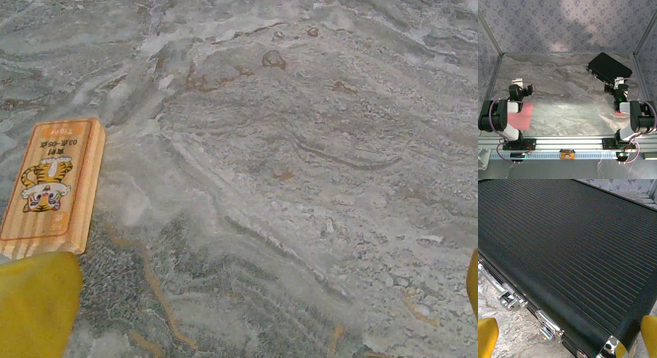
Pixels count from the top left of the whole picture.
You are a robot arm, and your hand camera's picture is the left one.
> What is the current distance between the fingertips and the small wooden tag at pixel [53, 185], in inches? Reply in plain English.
The gap from the gripper tips to the small wooden tag at pixel [53, 185] is around 4.4 in.
